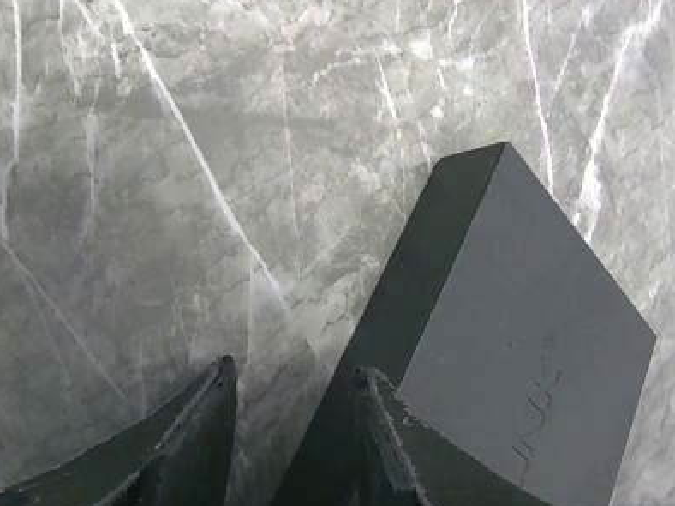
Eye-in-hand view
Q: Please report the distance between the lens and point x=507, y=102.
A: 0.230 m
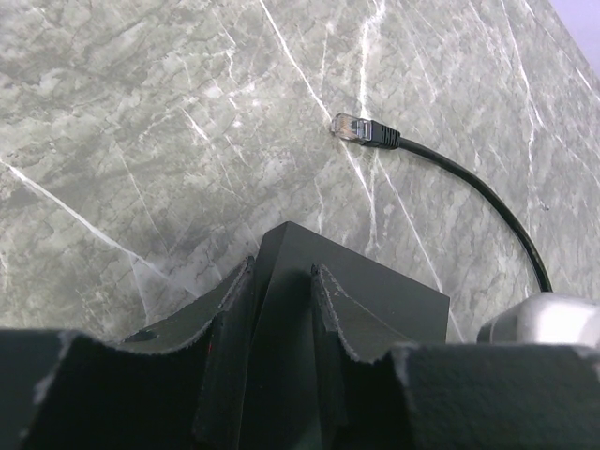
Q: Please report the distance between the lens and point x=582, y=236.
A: 0.327 m
